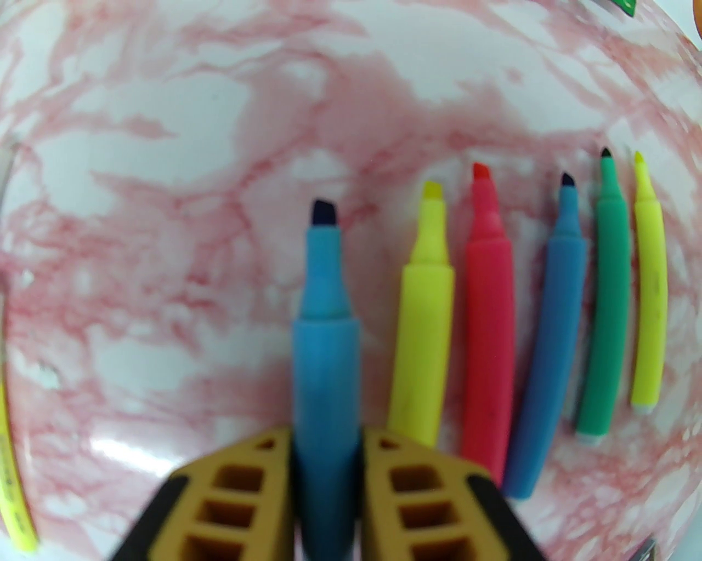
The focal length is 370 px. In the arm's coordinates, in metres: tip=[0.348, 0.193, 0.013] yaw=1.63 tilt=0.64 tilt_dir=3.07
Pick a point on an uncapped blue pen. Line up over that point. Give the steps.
Uncapped blue pen: at (323, 307)
Going straight down, the gripper lands at: (336, 446)
Offset right in the image ≈ -0.005 m
Offset up in the image ≈ 0.037 m
Image right, in the arm's axes = (cos(yaw), sin(yaw)) = (cos(1.63), sin(1.63)) = (-0.059, 0.998)
Image up, in the arm's axes = (-sin(yaw), cos(yaw)) = (-0.998, -0.059)
Move = offset right × image right + offset up × image up = -0.005 × (-0.059, 0.998) + 0.037 × (-0.998, -0.059) = (-0.037, -0.007) m
Goal = tip + move = (0.348, 0.193) + (-0.037, -0.007) = (0.311, 0.186) m
Length of the move = √((-0.037)² + (-0.007)²) = 0.038 m
Lined up already (within 0.02 m)? 0.038 ≥ 0.02, so no
